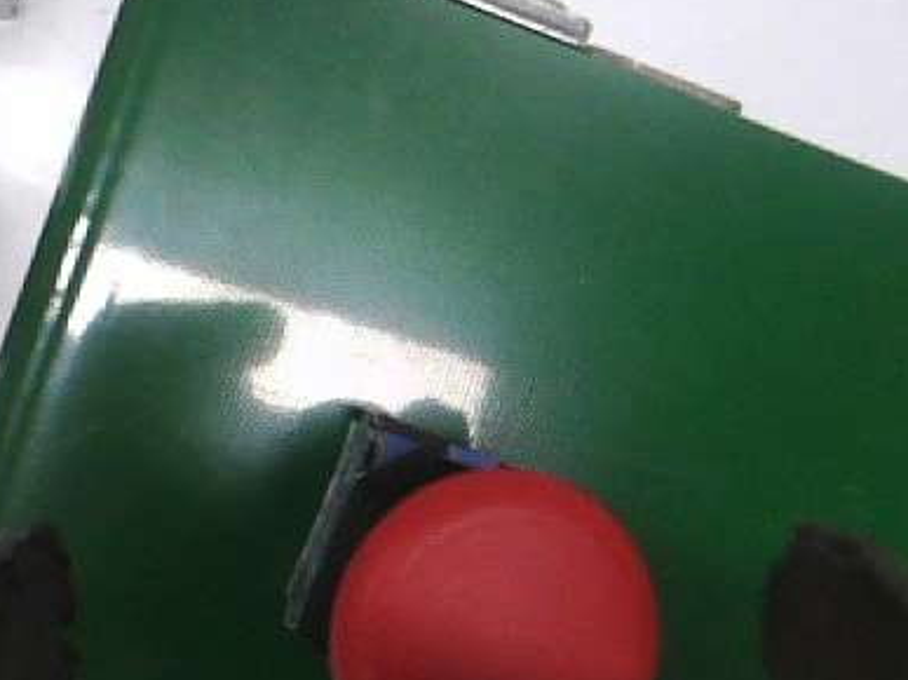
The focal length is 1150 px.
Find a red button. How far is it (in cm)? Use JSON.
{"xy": [496, 624], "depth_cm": 13.6}
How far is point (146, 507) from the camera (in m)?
0.194
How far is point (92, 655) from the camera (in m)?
0.193
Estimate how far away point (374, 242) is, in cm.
20.2
